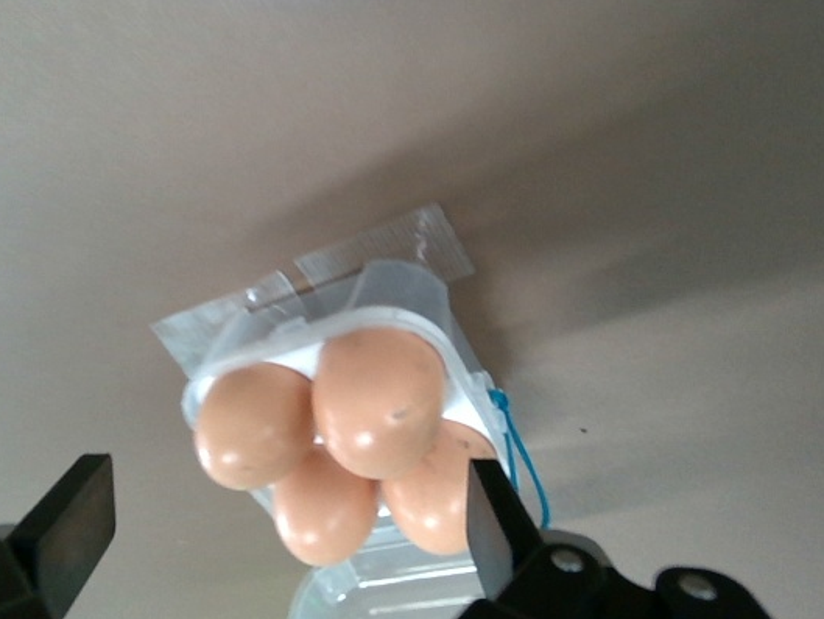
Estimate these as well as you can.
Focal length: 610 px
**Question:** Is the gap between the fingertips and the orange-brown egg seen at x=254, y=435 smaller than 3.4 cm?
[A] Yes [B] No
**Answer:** [A]

